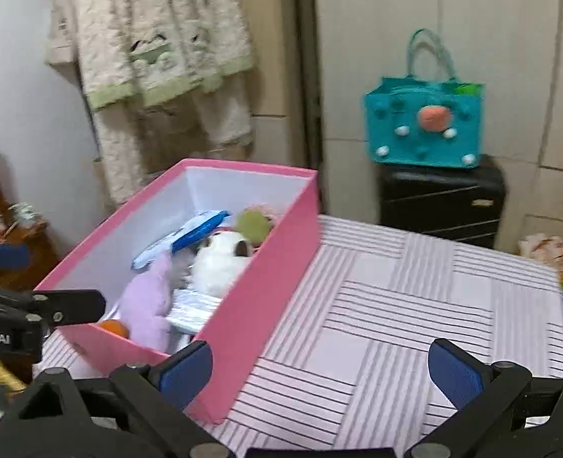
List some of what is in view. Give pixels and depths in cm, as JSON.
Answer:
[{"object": "box", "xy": [269, 274], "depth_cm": 34.7}, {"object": "lilac plush", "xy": [148, 295], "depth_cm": 36.3}]

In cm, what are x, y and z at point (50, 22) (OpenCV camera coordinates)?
(-89.1, -79.2, 106.2)

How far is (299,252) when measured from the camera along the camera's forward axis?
41.5cm

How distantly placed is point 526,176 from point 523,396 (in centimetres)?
114.8

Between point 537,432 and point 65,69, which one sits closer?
point 537,432

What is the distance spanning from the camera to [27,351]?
0.394ft

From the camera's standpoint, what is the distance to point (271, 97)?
49.61 inches

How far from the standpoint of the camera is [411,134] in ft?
2.83

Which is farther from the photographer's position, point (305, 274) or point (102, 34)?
point (102, 34)

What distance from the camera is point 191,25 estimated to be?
94.5cm

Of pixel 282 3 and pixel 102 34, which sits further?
pixel 282 3

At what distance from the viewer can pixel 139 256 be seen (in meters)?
0.45

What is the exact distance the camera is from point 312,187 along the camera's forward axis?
42.5 centimetres

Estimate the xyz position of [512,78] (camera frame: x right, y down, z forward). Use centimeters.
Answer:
(62.0, -43.4, 83.2)

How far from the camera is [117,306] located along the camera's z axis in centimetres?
41.9

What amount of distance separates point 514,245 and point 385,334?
1.02 m

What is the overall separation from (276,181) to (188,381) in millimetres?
361

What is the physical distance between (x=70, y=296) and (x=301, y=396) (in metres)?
0.22
